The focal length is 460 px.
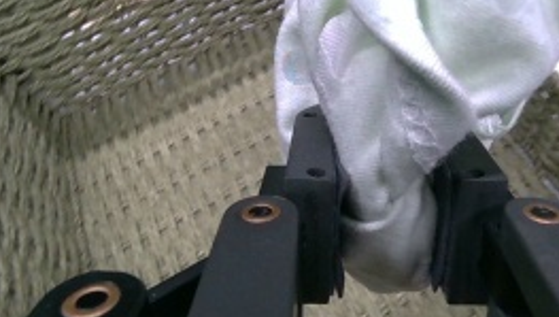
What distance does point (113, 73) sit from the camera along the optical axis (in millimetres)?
324

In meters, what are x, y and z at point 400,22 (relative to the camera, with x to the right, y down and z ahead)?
(0.019, -0.021, 0.068)

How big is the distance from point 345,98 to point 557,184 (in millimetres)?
195

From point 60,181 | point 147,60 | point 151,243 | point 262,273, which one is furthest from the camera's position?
point 147,60

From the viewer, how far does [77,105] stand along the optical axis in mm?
336

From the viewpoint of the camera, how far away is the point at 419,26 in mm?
69

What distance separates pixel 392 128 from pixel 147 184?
9.51 inches

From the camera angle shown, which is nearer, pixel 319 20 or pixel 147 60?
pixel 319 20

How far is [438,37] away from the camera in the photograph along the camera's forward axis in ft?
0.229

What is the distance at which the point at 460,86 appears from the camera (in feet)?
0.233

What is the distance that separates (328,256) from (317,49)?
3.8cm

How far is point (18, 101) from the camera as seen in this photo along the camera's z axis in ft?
0.988

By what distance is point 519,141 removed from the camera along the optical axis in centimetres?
24.0

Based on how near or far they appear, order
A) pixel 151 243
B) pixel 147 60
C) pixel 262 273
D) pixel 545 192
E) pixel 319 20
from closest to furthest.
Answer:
pixel 262 273 → pixel 319 20 → pixel 545 192 → pixel 151 243 → pixel 147 60

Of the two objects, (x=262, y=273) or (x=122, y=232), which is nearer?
(x=262, y=273)

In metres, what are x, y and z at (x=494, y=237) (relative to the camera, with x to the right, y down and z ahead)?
(0.037, 0.014, 0.076)

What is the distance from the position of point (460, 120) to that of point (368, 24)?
2.2 cm

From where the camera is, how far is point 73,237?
0.937 ft

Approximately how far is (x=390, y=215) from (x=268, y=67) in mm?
241

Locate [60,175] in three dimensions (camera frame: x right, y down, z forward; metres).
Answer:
(-0.133, 0.010, 0.306)

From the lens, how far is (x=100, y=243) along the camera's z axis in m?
0.287

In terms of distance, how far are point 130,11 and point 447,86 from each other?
0.859ft

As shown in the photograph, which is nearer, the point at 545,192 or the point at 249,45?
the point at 545,192
